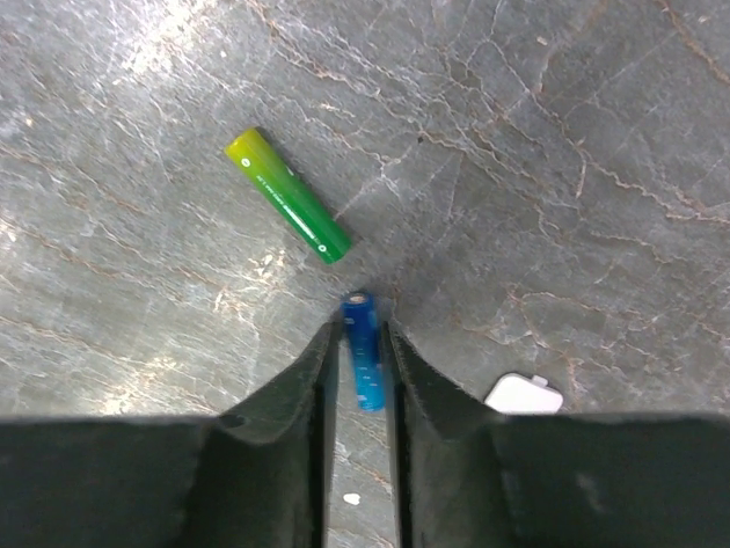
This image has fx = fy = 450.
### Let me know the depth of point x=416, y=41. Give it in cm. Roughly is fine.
12 cm

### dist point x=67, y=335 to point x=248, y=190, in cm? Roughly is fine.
8 cm

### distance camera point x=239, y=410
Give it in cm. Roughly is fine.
8 cm

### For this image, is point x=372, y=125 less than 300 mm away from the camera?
Yes

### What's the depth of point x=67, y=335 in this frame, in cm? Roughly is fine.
15 cm

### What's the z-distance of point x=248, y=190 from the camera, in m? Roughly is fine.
0.13 m

